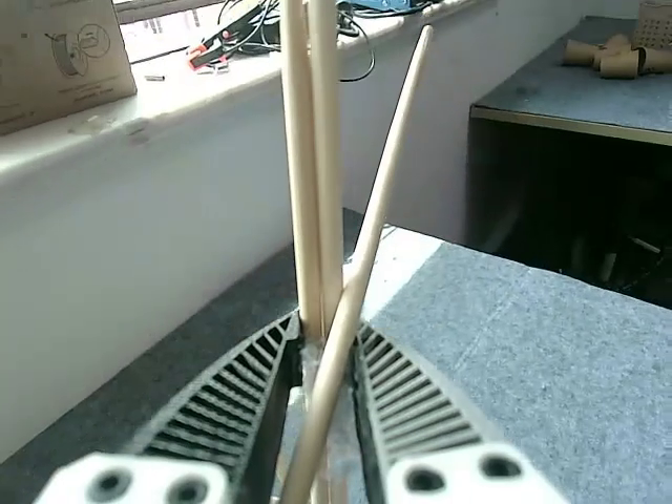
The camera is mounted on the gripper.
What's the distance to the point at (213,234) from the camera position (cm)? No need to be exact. 57 cm from the camera.
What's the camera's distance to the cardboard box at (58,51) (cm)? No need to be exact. Roughly 42 cm.
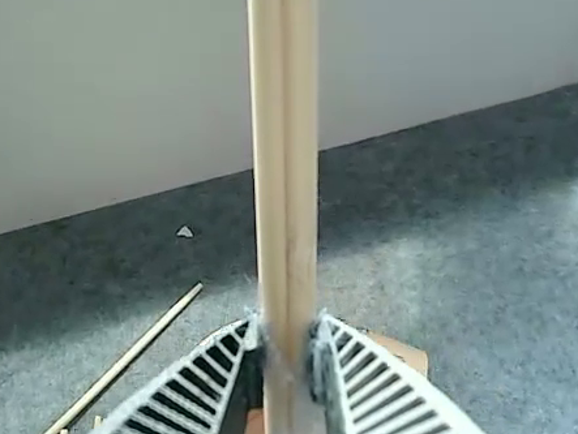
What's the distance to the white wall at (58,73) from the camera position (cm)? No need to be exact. 36 cm from the camera.
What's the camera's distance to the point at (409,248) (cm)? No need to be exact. Roughly 44 cm.
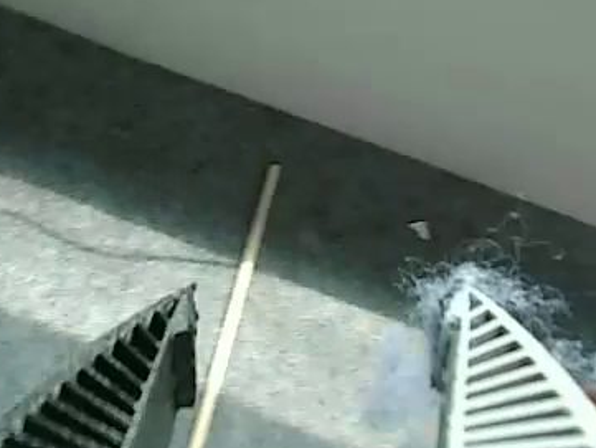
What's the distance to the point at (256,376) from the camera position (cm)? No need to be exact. 35 cm from the camera.
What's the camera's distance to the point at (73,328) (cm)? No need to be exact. Roughly 33 cm.
